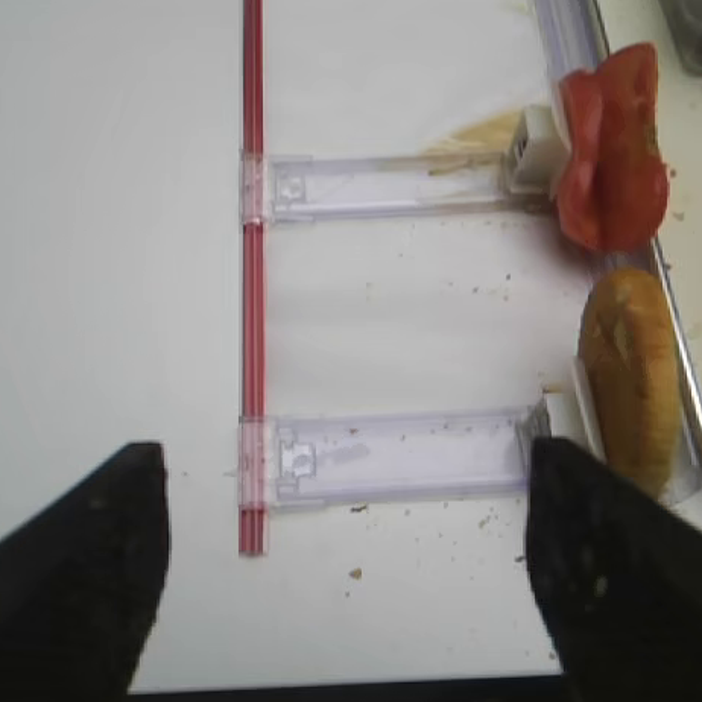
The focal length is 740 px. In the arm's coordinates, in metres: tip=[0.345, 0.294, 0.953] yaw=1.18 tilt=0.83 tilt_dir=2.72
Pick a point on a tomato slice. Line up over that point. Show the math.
Tomato slice: at (610, 218)
Going straight down, the gripper lands at: (331, 605)
Offset right in the picture ≈ 0.123 m
Offset up in the picture ≈ 0.156 m
Picture right, in the arm's axes = (cos(yaw), sin(yaw)) = (cos(1.18), sin(1.18)) = (0.381, 0.925)
Picture up, in the arm's axes = (-sin(yaw), cos(yaw)) = (-0.925, 0.381)
Move = offset right · picture right + offset up · picture up = 0.123 · (0.381, 0.925) + 0.156 · (-0.925, 0.381) = (-0.097, 0.173) m
New position = tip + move = (0.345, 0.294) + (-0.097, 0.173) = (0.248, 0.467) m
Length of the move = √((-0.097)² + 0.173²) = 0.198 m
Already lined up (within 0.02 m)? 0.198 ≥ 0.02, so no
